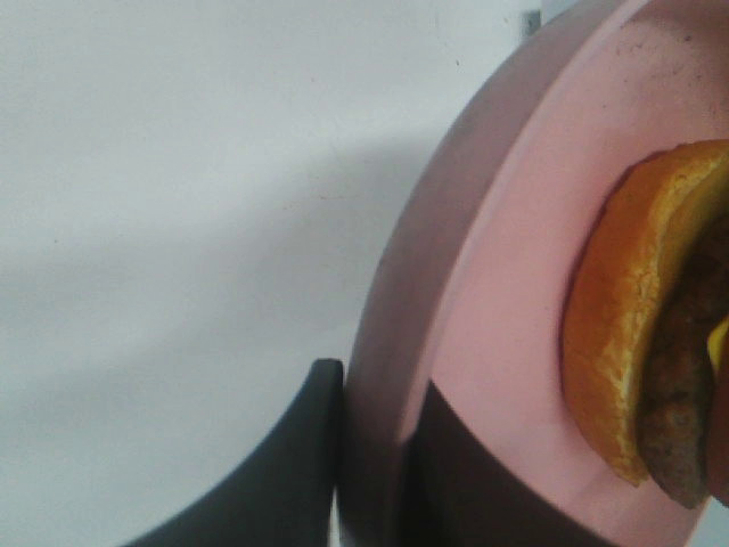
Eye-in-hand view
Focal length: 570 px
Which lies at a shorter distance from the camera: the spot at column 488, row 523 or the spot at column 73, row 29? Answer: spot at column 488, row 523
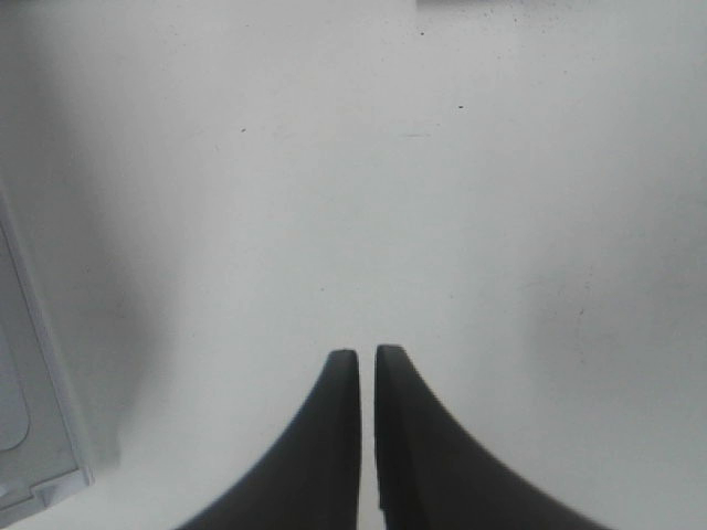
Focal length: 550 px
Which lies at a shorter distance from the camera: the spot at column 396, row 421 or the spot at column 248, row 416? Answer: spot at column 396, row 421
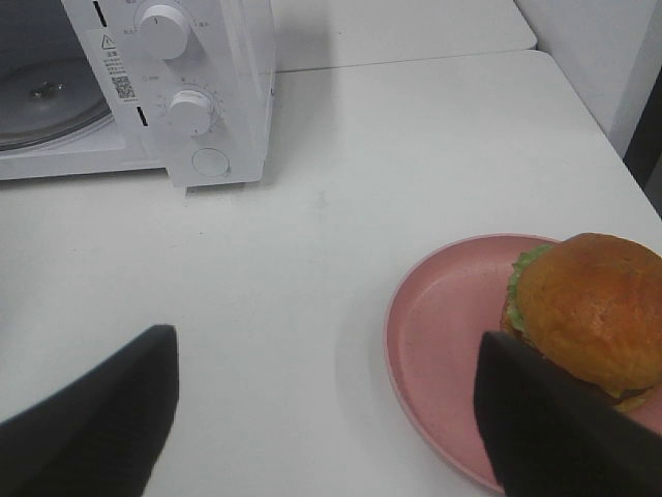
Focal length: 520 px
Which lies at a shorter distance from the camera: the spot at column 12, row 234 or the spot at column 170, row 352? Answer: spot at column 170, row 352
